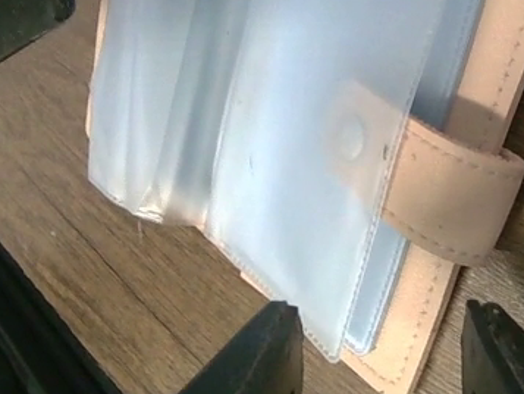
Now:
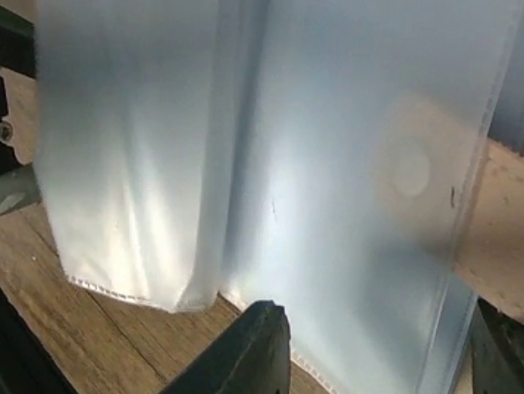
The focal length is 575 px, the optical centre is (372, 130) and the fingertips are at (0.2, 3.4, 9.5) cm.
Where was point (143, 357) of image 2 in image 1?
[158, 320]
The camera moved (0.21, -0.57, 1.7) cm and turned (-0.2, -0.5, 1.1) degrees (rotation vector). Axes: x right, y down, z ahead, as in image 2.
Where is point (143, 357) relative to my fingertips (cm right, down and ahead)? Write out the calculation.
In image 1: (158, 320)
Lens distortion: small
Without the rotation = (158, 320) rotated by (0.2, 0.5, -1.1) degrees = (168, 321)
Shift in y = 321 - 357 = -36 px
Pixels from centre = 321 - 130 = 191 px
Depth = (focal length · move down - pixels from centre · move ahead) / shift = (575 · (-0.57) - 191 · 1.7) / (-36) = (-327.75 - 324.7) / (-36) = -652.45 / (-36) = 18.1 cm
Right of the camera = (x - centre x) · depth / focal length = (143 - 372) · 18.1 / 575 = -7.2 cm
Down from the camera = (y - centre y) · depth / focal length = (357 - 130) · 18.1 / 575 = 7.1 cm
Offset = (right, down, depth) - fingertips = (-7.2, 7.1, 18.1) - (0.2, 3.4, 9.5) = (-7.4, 3.7, 8.6) cm
Between the fingers? no
